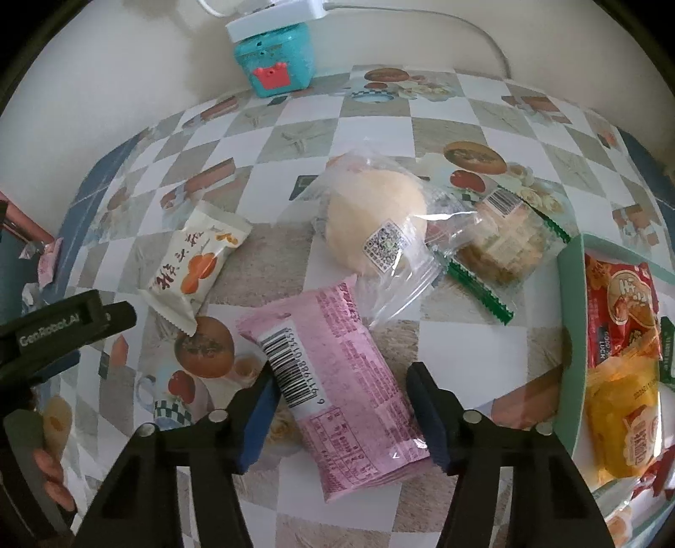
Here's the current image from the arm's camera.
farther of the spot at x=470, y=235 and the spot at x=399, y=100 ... The spot at x=399, y=100.
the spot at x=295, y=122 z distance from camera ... 8.2in.
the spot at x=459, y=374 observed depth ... 4.7in.
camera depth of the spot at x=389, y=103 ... 7.8in.
